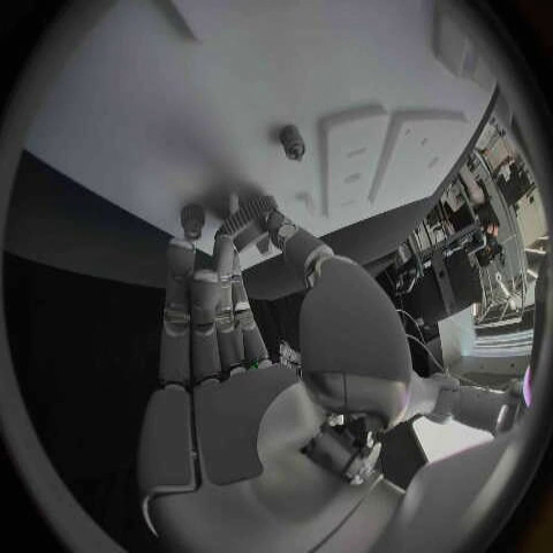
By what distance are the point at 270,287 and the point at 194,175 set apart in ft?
1.308

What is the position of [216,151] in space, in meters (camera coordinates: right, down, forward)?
(-0.038, -0.069, 0.090)

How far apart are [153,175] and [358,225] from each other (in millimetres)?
295

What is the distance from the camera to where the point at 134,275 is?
19.6 cm

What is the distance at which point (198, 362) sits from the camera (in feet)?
0.261

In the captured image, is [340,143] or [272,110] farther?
[340,143]

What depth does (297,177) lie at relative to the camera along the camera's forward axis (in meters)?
0.130

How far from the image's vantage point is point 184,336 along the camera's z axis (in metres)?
0.082

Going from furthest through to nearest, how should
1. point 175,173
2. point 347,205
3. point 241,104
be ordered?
point 347,205, point 175,173, point 241,104

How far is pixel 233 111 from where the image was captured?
7.0cm

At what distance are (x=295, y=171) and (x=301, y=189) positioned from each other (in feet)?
0.080

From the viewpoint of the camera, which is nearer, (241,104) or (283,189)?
(241,104)

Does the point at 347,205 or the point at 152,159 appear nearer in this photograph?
the point at 152,159

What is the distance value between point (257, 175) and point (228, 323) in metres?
0.096

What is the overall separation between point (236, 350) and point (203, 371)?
27mm

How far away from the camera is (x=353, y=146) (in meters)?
0.100

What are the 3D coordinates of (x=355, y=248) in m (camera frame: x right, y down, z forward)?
(0.213, -0.057, 0.359)

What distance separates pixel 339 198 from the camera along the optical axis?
16.3 centimetres

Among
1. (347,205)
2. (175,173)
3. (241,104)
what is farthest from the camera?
(347,205)

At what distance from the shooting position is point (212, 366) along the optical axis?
81 millimetres

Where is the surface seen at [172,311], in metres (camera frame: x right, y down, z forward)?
(-0.060, 0.017, 0.082)

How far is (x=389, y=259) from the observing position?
769 millimetres

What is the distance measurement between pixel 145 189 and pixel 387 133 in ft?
0.659
